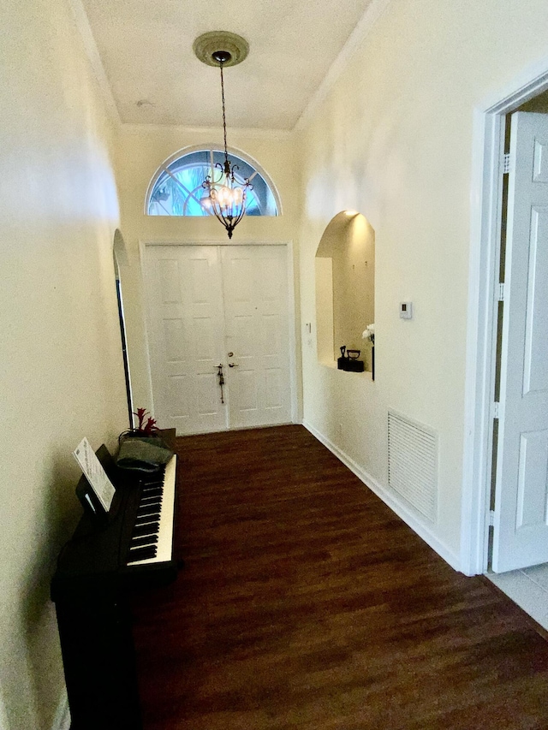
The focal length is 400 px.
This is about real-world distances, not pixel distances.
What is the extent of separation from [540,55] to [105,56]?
3.04 metres

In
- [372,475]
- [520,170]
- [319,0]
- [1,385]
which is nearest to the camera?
[1,385]

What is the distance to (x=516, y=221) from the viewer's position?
1.93 meters

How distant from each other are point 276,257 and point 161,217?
4.61 feet

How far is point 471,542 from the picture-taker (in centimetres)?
223

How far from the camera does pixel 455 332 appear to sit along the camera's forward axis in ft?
7.22

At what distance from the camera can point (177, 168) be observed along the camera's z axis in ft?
15.1

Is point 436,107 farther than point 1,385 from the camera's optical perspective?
Yes

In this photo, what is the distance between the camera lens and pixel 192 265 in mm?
4684

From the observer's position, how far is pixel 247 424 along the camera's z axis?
510 cm

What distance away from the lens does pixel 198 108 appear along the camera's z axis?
4.00m

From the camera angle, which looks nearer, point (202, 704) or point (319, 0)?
point (202, 704)

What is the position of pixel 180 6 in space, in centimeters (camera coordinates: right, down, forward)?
(-61, -234, 260)

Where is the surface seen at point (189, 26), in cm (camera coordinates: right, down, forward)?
(-59, -237, 280)

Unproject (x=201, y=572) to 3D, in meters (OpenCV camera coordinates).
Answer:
(-0.43, 1.24, 2.40)

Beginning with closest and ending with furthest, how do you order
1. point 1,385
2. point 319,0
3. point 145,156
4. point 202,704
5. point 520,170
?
1. point 1,385
2. point 202,704
3. point 520,170
4. point 319,0
5. point 145,156

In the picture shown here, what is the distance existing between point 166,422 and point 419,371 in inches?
130

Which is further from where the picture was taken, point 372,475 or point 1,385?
point 372,475

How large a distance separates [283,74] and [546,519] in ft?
12.7

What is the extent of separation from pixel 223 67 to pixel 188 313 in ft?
7.93

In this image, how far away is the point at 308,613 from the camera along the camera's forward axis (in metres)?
2.05

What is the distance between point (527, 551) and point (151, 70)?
4402 millimetres

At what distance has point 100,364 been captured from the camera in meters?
2.55
